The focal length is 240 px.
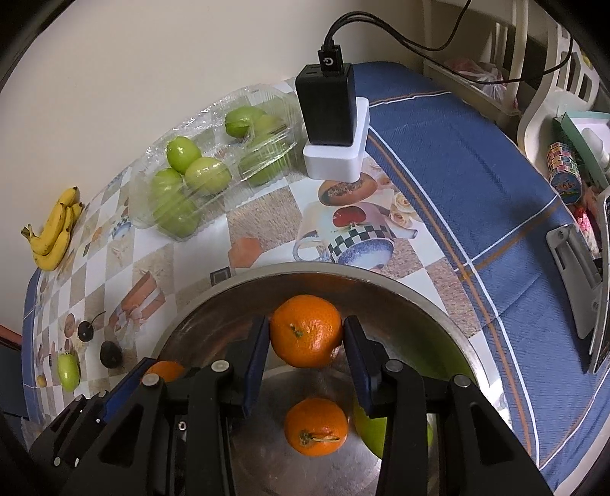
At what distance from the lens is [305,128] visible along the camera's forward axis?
0.18 m

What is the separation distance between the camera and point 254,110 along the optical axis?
8.93 inches

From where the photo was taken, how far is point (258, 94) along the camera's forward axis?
23.6 centimetres

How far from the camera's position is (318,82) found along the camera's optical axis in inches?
4.91

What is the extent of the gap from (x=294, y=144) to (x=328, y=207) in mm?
64

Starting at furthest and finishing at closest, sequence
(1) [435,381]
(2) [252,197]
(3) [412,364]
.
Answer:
(2) [252,197] → (3) [412,364] → (1) [435,381]

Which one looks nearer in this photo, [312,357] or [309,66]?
[312,357]

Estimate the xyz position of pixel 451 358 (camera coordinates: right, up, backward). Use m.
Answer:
(0.084, -0.054, -0.105)

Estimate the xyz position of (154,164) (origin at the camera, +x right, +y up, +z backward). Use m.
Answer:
(-0.179, 0.118, -0.221)

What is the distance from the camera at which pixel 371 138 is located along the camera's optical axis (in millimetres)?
216

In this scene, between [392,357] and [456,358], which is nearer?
[456,358]

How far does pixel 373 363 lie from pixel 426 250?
0.365 feet

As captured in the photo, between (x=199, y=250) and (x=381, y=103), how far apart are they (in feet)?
0.93

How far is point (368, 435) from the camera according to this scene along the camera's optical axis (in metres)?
0.10

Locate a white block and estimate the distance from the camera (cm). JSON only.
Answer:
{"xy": [333, 164], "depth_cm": 18.4}

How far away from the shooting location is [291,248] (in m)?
0.18

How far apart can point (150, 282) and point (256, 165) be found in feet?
0.52

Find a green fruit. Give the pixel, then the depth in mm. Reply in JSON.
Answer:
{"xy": [370, 433], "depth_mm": 95}

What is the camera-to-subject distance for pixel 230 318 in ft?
0.50
